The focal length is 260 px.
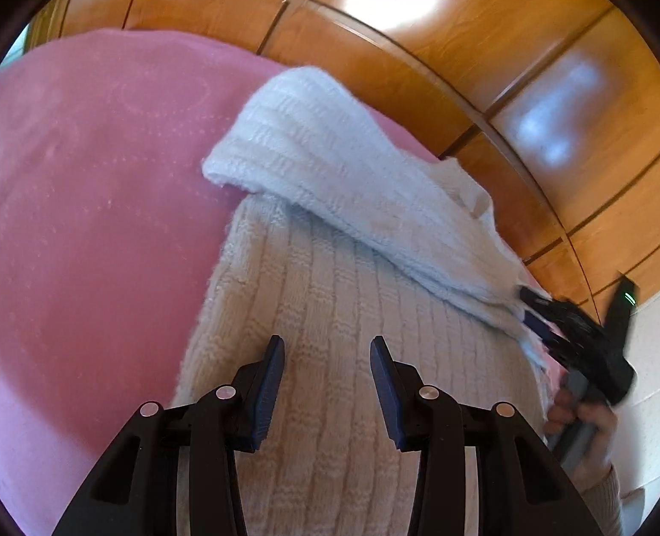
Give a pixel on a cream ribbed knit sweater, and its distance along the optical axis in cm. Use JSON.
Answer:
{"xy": [329, 318], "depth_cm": 14.5}

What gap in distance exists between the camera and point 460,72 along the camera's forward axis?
0.29m

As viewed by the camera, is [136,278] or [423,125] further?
[423,125]

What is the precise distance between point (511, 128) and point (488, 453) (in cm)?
49.8

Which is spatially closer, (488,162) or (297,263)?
(297,263)

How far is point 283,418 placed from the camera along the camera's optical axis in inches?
4.18

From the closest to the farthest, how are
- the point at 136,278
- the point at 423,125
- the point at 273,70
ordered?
the point at 136,278 → the point at 273,70 → the point at 423,125

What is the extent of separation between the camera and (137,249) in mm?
109

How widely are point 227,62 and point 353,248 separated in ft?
1.04

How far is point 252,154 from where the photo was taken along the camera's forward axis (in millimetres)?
140

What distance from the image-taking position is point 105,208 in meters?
0.11

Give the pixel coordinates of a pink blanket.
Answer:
(93,186)

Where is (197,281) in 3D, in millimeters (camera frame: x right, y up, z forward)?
(-66, -6, 120)

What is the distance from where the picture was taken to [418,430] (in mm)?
62

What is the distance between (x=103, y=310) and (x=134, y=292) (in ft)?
0.06

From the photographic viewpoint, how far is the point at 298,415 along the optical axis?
0.11 m

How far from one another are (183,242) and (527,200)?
23.39 inches

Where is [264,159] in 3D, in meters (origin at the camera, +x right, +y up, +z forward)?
(-0.038, 0.064, 0.143)

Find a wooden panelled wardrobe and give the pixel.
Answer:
(540, 100)

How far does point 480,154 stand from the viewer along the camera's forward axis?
15.54 inches
